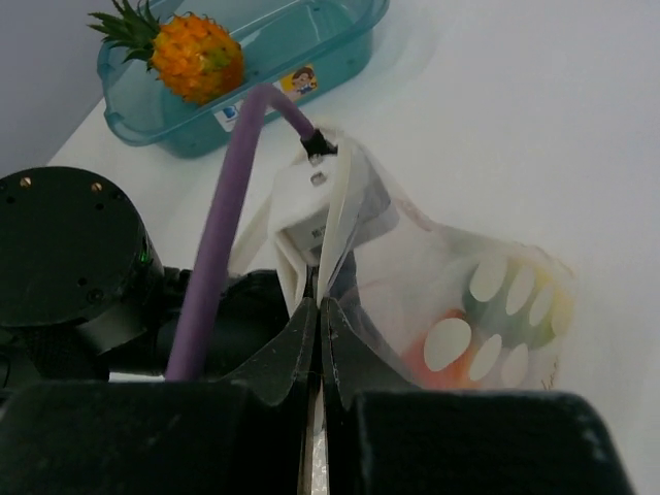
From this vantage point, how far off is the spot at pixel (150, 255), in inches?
6.2

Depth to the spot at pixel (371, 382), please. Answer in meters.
0.076

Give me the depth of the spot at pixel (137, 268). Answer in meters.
0.140

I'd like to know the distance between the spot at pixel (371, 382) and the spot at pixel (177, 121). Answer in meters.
0.443

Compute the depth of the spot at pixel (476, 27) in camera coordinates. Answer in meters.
0.492

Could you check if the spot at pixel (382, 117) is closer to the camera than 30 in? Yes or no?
Yes.

